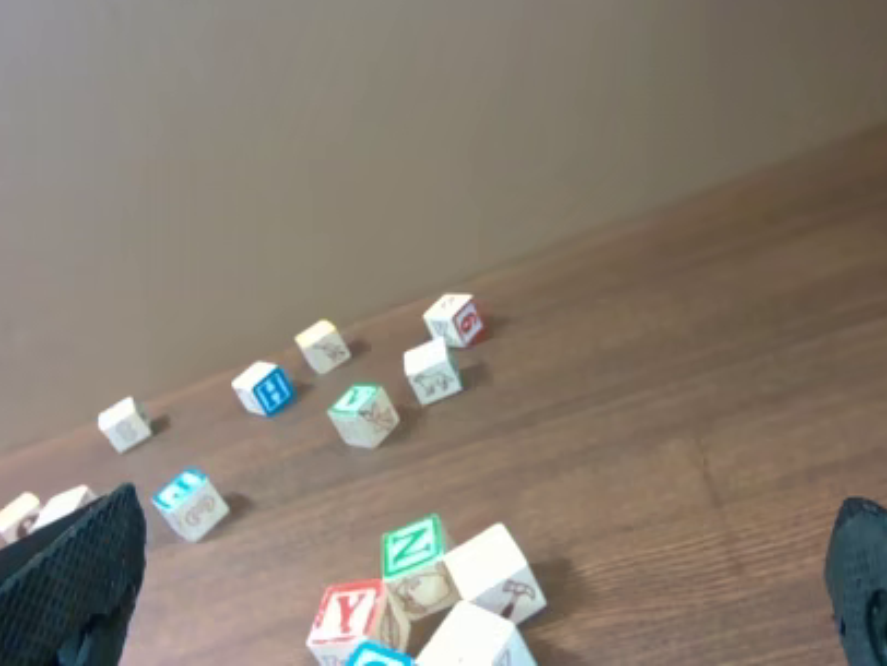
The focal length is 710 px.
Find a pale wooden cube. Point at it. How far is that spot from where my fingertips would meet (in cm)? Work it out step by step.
Where the fingertips would meet: pixel (485, 532), depth ≈ 9.5 cm
Pale wooden cube: pixel (490, 575), depth ≈ 29.8 cm
Ahead = object depth − fingertip depth = 29.8 − 9.5 = 20.3 cm
Right of the fingertips ≈ 0.2 cm
Down from the fingertips ≈ 9.3 cm
Straight-line distance = √(ahead² + right² + down²) = √(20.3² + 0.2² + 9.3²) = 22.3 cm
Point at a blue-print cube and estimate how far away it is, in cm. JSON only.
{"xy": [263, 385], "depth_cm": 54.8}
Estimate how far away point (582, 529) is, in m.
0.342
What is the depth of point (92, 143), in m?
0.570
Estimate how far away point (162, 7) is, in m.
0.528
